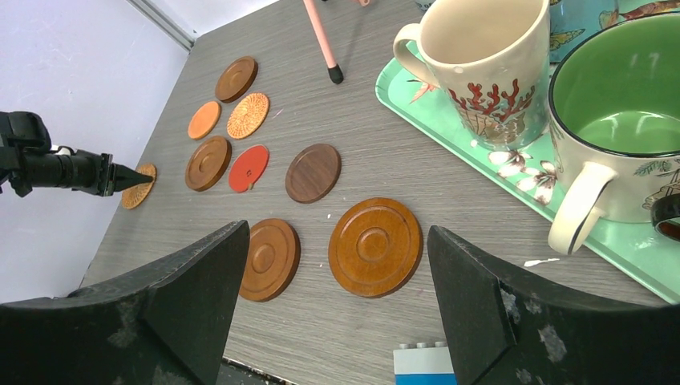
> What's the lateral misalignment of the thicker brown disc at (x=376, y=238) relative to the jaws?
Right by 4.0 cm.
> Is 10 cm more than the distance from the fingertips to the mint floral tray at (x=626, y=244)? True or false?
False.
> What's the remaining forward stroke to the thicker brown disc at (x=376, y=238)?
12.1 cm.
